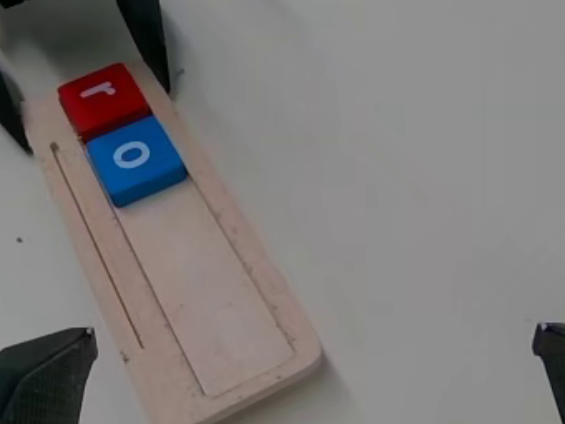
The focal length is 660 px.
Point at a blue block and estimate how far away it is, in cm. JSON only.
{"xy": [135, 158], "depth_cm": 26.0}
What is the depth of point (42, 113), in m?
0.277
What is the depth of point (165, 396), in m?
0.225
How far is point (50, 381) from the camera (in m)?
0.084
